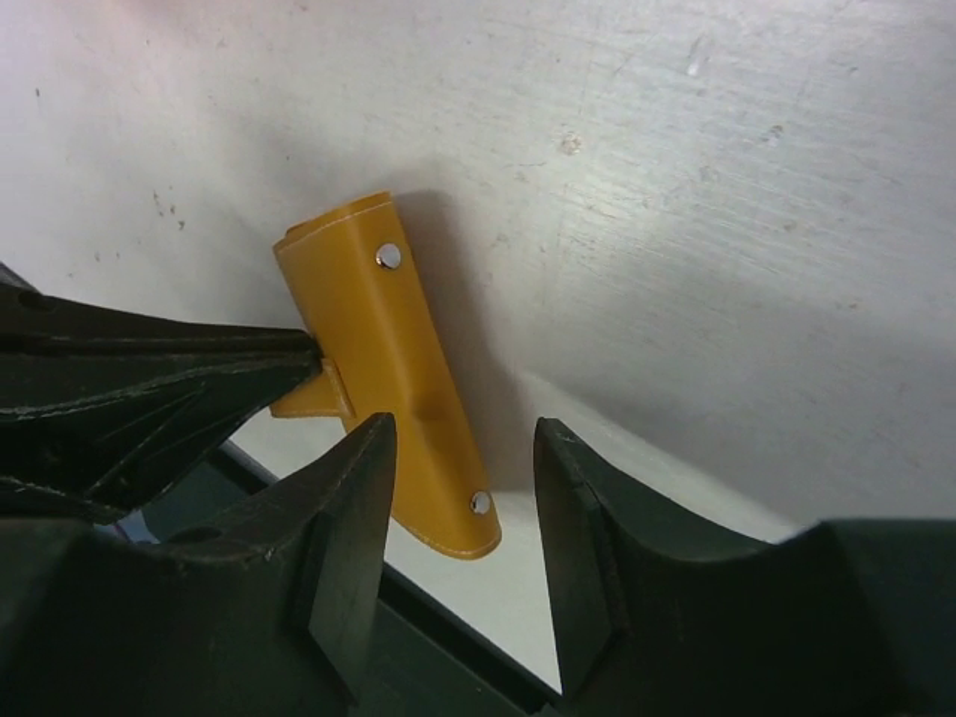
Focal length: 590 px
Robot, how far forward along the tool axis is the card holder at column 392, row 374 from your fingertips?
0.8 inches
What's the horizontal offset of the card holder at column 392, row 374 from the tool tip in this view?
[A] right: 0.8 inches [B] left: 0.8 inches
B
